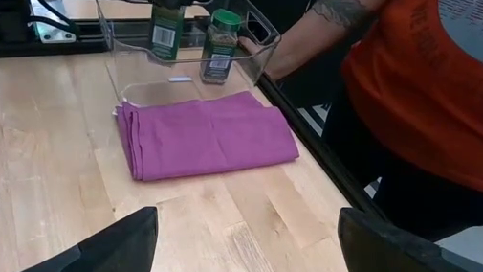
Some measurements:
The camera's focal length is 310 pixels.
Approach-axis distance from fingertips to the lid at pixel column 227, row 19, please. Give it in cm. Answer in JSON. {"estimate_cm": 41.1}
